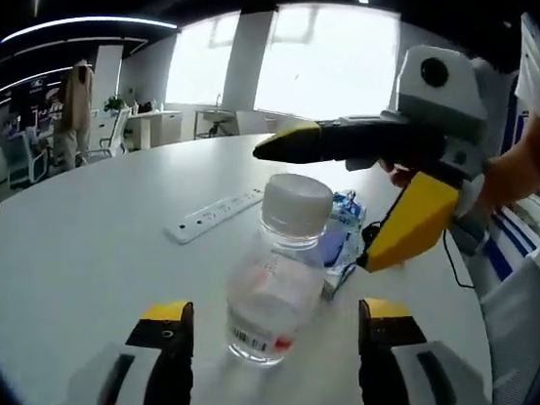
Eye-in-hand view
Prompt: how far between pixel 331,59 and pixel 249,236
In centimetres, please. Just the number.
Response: 263.1

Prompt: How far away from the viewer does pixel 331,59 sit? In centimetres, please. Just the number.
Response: 202.6

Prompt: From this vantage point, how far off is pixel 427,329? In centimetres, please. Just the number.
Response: 18.8

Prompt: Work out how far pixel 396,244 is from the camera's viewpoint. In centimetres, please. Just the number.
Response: 6.4

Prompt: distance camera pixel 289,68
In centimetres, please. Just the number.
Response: 233.2

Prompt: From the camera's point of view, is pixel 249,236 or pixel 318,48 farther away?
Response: pixel 318,48

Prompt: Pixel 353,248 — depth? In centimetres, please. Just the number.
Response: 34.0

